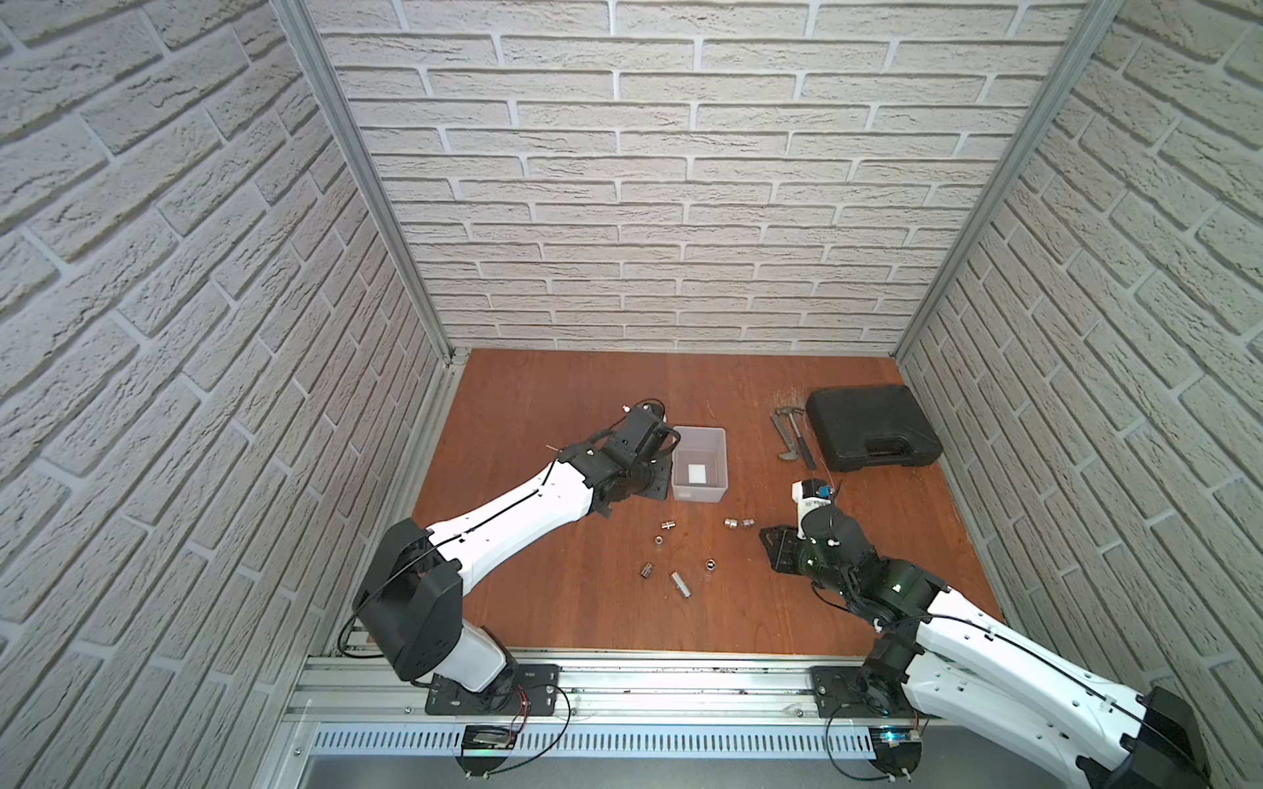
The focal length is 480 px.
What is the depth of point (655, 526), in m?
0.925
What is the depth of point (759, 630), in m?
0.818
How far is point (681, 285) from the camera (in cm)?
111.8
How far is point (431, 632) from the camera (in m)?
0.423
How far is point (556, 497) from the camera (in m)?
0.534
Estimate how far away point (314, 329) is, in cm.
77.5
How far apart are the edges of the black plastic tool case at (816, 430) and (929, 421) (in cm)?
24.8
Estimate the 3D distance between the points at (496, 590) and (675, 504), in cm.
37.2
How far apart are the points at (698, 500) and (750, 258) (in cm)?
54.0
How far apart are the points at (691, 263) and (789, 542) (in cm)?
64.2
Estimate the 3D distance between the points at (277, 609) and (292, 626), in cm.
5.1
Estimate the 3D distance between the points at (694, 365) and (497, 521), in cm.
80.8
